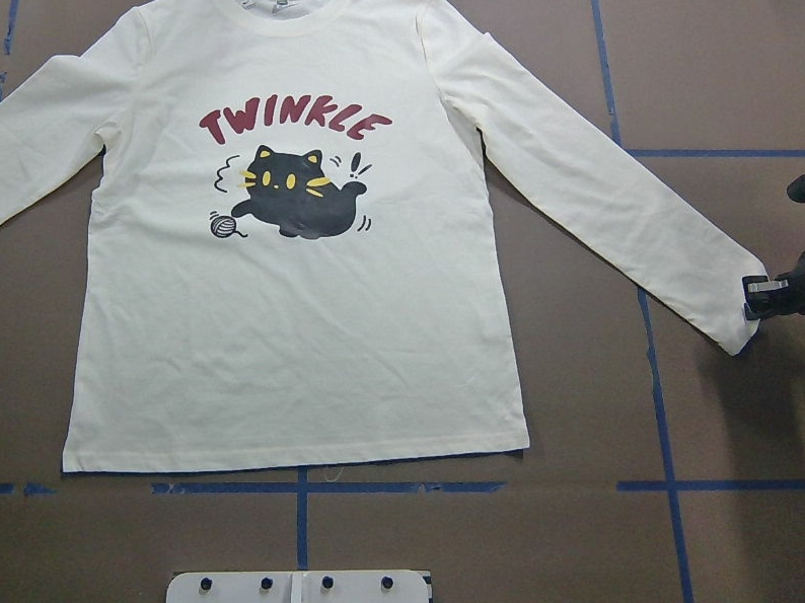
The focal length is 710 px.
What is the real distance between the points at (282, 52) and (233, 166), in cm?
17.6
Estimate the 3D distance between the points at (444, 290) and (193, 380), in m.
0.308
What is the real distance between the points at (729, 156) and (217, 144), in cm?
65.3
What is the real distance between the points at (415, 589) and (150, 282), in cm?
44.0
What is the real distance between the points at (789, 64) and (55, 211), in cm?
98.1
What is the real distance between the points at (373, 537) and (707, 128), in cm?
66.5
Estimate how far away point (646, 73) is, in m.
0.945
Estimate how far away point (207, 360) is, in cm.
80.4
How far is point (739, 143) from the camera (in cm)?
91.3
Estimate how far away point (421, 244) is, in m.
0.856
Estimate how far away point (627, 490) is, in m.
0.762
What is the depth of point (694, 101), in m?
0.936
